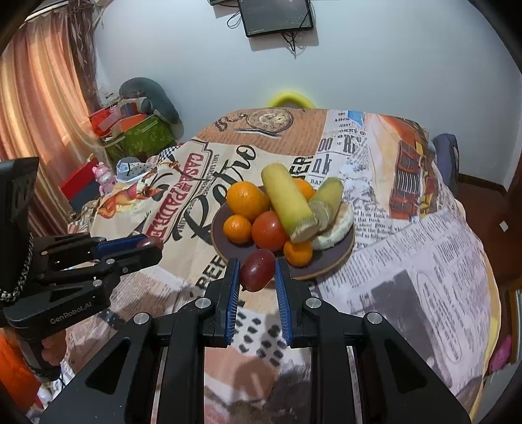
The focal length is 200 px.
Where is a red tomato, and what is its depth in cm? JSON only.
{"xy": [269, 234], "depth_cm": 22.6}
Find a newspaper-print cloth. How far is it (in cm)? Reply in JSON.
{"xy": [417, 265], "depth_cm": 18.5}
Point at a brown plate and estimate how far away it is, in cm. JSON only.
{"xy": [330, 258], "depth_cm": 21.6}
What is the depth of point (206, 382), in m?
0.142
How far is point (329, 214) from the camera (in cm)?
21.2
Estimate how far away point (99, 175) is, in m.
0.740
